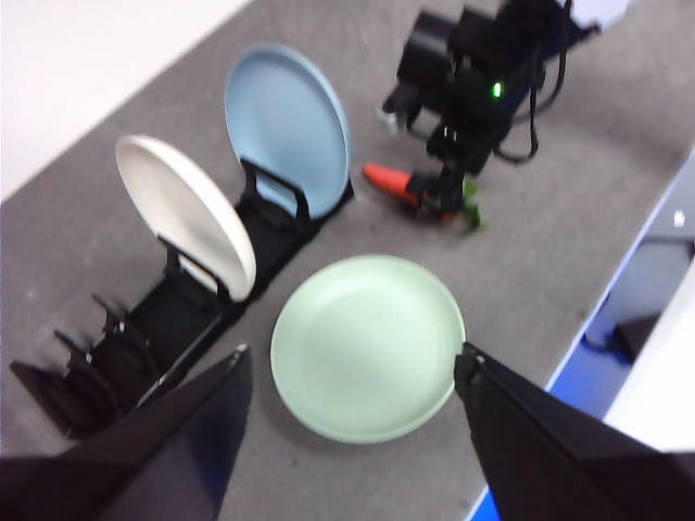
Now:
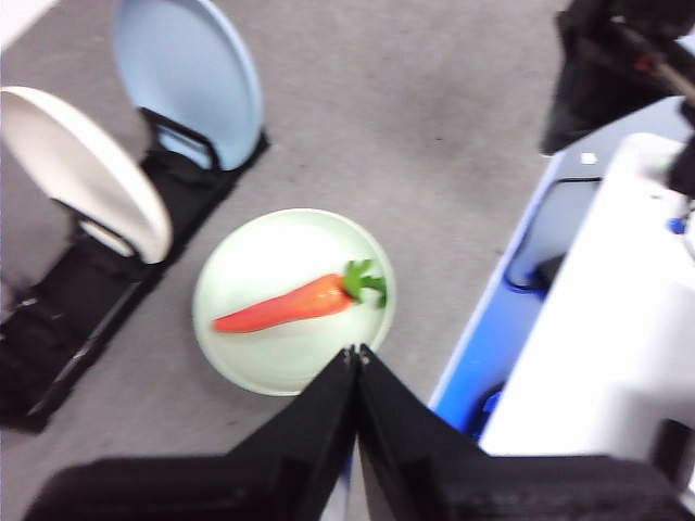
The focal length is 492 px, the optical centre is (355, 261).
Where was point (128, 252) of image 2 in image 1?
[216, 288]
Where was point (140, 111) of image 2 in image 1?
[240, 160]
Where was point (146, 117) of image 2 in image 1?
[244, 166]
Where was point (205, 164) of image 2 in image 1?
[294, 211]
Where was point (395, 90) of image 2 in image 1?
hidden
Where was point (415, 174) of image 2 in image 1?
[496, 230]
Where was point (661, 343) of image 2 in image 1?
out of view
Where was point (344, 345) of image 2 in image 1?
[414, 398]
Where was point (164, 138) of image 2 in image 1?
[259, 185]
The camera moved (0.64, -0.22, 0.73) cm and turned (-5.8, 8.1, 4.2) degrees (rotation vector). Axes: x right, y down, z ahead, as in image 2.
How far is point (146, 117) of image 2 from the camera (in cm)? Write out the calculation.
Match in image 1: (244, 166)
Lens distortion: small
Corrected for the turn = (244, 166) rotated by (5.8, -8.1, -4.2) degrees = (155, 119)
Disparity in x = 155 − 146 = 9 px, too small to triangulate
Depth by eye ≈ 55.5 cm
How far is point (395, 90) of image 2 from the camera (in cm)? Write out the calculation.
Match in image 1: hidden, so can't triangulate
Depth by eye ≈ 62.4 cm
